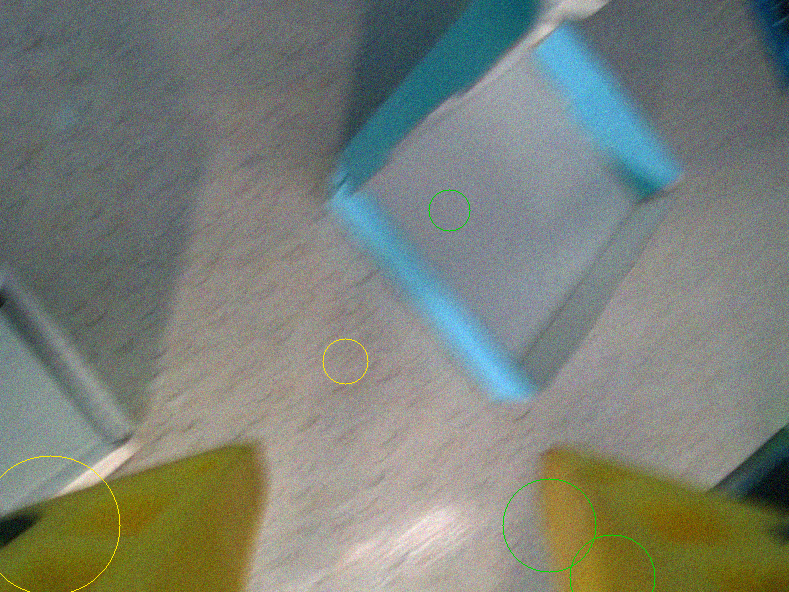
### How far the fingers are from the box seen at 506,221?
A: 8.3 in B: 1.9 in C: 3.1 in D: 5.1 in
A: 8.3 in

